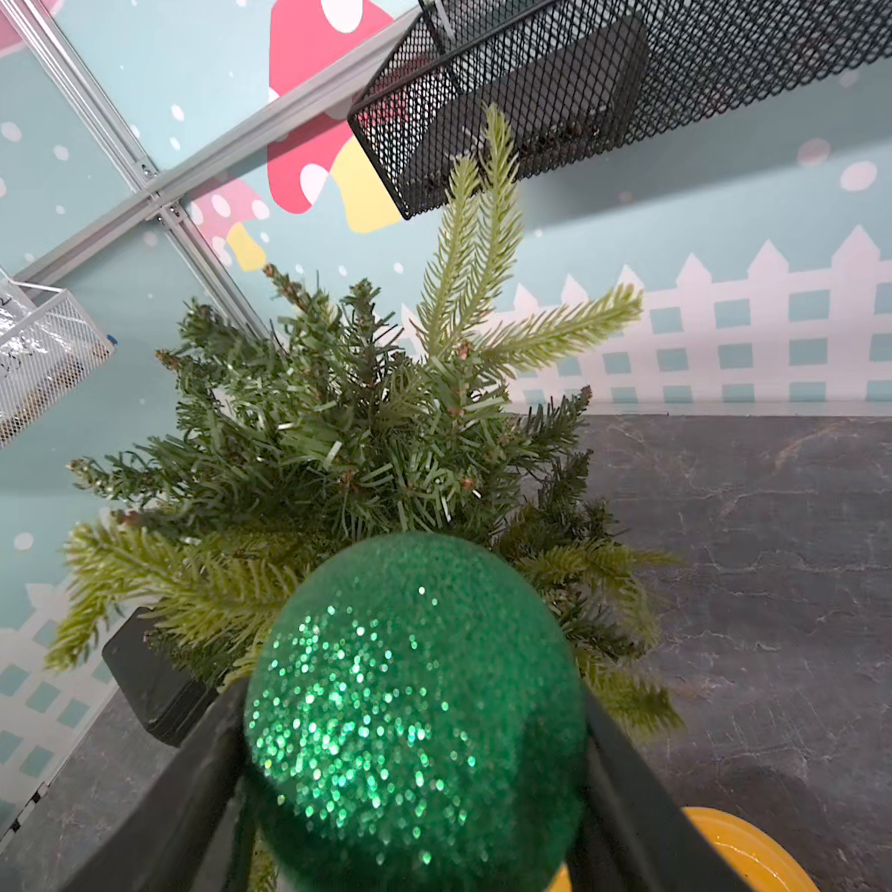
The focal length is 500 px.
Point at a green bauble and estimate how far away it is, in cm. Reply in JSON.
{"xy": [416, 726], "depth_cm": 7.4}
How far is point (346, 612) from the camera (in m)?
0.083
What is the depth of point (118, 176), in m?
0.751
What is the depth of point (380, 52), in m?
0.468
